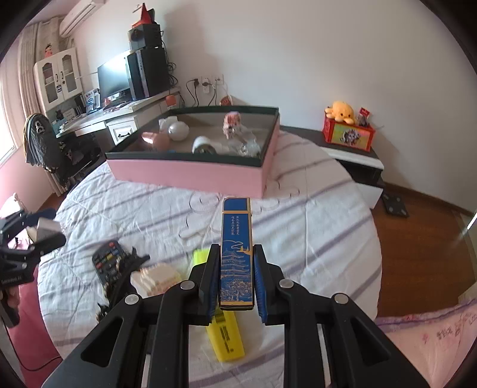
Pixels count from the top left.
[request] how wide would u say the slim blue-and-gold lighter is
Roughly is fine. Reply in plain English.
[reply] Somewhere near 2 centimeters.
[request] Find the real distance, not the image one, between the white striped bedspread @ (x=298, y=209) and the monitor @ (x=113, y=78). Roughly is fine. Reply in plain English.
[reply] approx 181 centimeters
